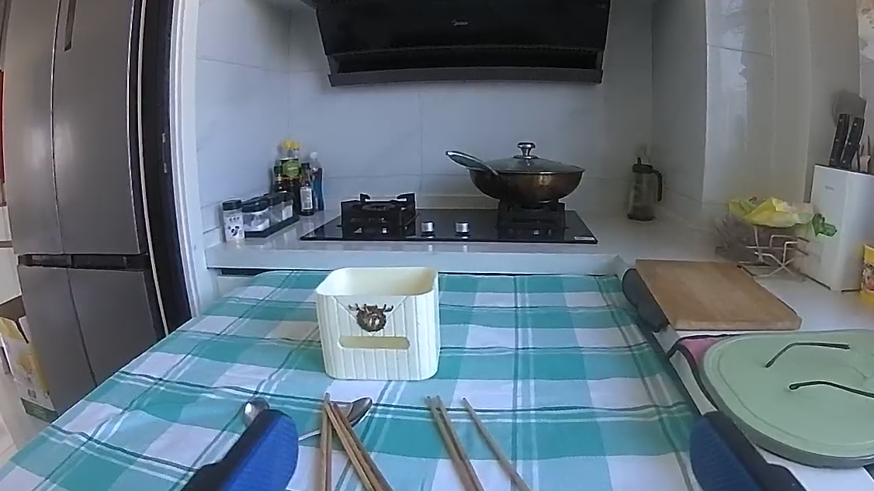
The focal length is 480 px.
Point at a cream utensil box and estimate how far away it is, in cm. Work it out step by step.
Pixel: (376, 313)
Opposite edges: (318, 323), (438, 323)
Size in the image = 438 - 318 = 120 px
Real size ~ 16.5 cm
Distance = focal length * real size / size in the image = 480 * 16.5 / 120 = 66.0 cm
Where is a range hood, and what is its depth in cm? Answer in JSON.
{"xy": [445, 19], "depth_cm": 128.2}
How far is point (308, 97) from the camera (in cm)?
153.5
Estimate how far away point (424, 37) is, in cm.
132.8
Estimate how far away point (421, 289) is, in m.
0.721
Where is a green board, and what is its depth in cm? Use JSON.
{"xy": [842, 397], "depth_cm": 40.6}
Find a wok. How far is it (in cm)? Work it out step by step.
Pixel: (523, 180)
Opposite edges: (472, 181), (582, 168)
Size in the image = sqrt((582 - 472)**2 + (181 - 168)**2) = 111 px
Real size ~ 30.2 cm
Distance = focal length * real size / size in the image = 480 * 30.2 / 111 = 130.6 cm
